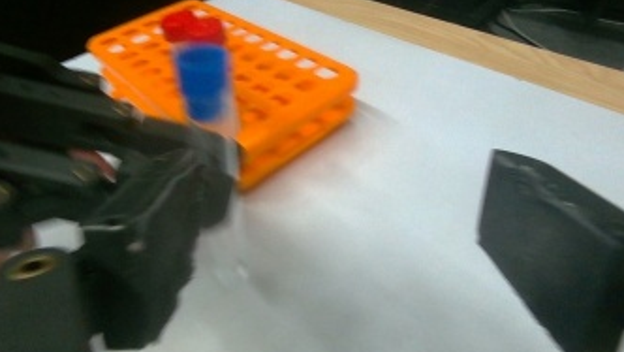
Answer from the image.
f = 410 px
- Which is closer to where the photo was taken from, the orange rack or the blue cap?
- the blue cap
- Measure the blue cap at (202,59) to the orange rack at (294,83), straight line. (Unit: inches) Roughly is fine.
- 7 inches
